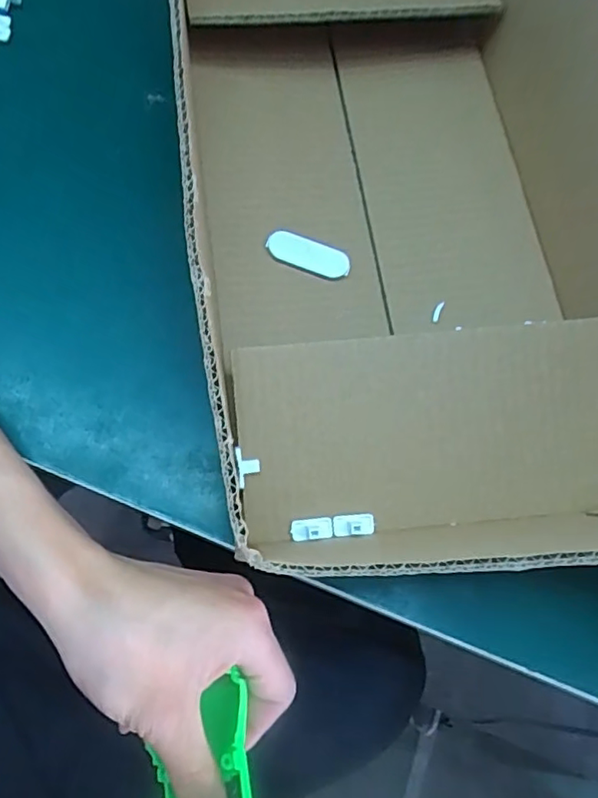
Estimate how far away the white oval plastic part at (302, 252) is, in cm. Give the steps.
Edges: (266, 240), (349, 270)
Physical size ≈ 5.3 cm
Size in pixels = √((349 − 266)² + (270 − 240)²) = 88 px
Focal length ≈ 580 px
Depth = focal length × physical size / size in pixels = 580 × 5.3 / 88 = 34.9 cm
